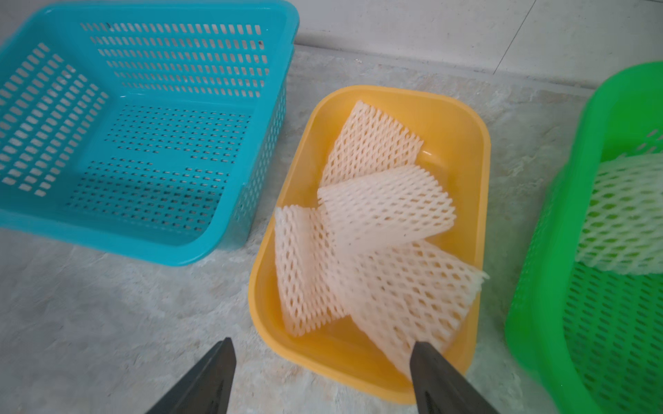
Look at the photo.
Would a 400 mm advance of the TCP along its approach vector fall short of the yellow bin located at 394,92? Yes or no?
no

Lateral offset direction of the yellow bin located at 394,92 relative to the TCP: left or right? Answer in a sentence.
In this image, the yellow bin located at 394,92 sits on the gripper's right.

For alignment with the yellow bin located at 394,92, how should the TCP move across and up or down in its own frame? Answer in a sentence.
The alignment correction needed for the yellow bin located at 394,92 in the gripper's frame is 71 mm to the right and 90 mm up.

